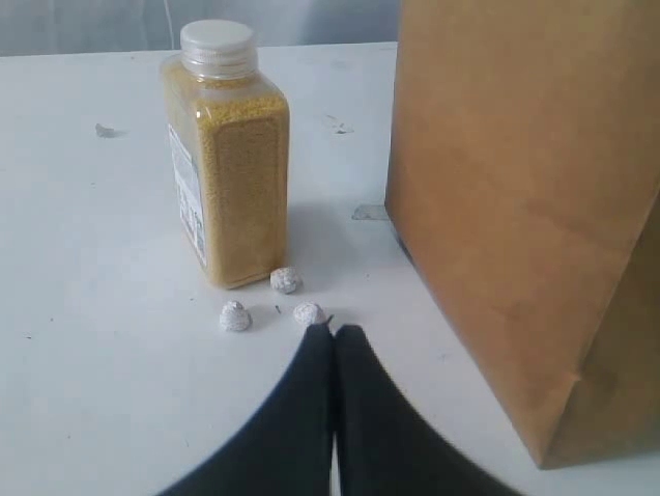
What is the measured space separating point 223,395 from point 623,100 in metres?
0.225

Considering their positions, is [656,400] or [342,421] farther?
[656,400]

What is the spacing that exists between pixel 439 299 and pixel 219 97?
18.3cm

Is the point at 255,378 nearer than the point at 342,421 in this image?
No

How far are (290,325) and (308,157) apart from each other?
0.682ft

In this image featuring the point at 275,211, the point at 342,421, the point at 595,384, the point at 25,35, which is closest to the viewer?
the point at 342,421

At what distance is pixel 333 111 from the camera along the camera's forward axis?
55.5 centimetres

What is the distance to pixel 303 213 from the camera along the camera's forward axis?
0.407 metres

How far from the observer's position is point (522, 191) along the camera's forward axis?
0.210 metres

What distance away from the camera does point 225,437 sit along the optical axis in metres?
0.257

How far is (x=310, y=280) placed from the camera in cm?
34.8

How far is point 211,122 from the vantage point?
259 millimetres

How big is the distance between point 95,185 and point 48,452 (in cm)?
23.2

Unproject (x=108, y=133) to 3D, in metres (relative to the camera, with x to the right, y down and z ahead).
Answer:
(-0.209, -0.108, 0.479)

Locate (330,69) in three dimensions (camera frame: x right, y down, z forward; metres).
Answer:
(0.000, -0.229, 0.645)

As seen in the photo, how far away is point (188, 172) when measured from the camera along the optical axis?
11.93 inches

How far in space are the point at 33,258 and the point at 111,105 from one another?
9.34 inches

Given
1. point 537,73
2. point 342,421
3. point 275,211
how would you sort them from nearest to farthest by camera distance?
1. point 342,421
2. point 537,73
3. point 275,211

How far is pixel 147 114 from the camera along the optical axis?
1.680ft

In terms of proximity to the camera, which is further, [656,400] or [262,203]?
[262,203]

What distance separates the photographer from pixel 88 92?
537mm

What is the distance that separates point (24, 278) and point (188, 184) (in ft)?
0.402

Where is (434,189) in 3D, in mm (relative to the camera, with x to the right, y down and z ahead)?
(61, -34, 294)
